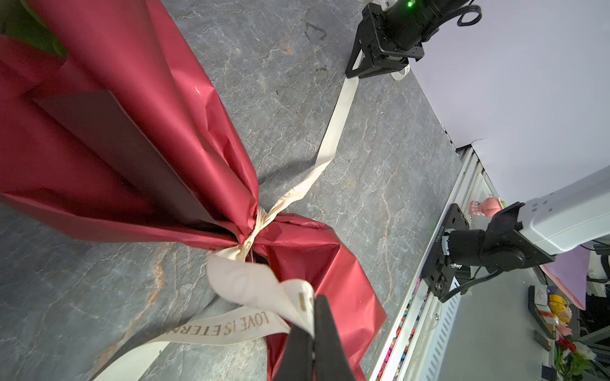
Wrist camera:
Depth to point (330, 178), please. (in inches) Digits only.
12.6
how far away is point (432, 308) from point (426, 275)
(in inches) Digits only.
2.1
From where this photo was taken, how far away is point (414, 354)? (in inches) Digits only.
13.4
